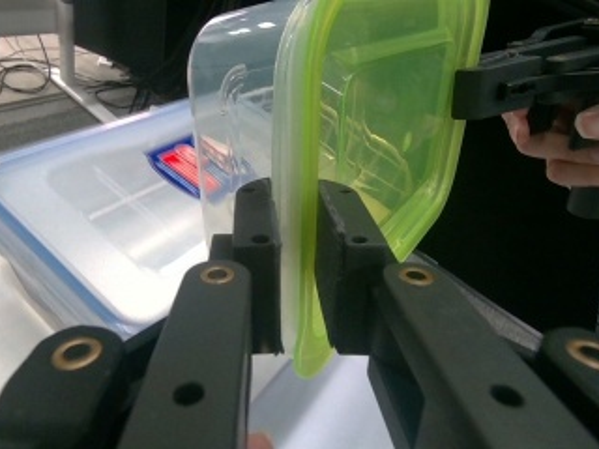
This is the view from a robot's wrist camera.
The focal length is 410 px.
Need the farther of pixel x=394, y=309 and the blue-rimmed lidded box at x=83, y=232 from the camera.
=> the blue-rimmed lidded box at x=83, y=232
How far is pixel x=25, y=90 from me, looking through this camera?
=> Approximately 167 cm.
Depth to pixel x=51, y=75, please.
=> Approximately 182 cm.
For this image, determine the depth of pixel x=332, y=191.
=> 11 cm.
Please identify which of pixel x=304, y=62 and pixel x=345, y=120 is nearest the camera.
=> pixel x=304, y=62
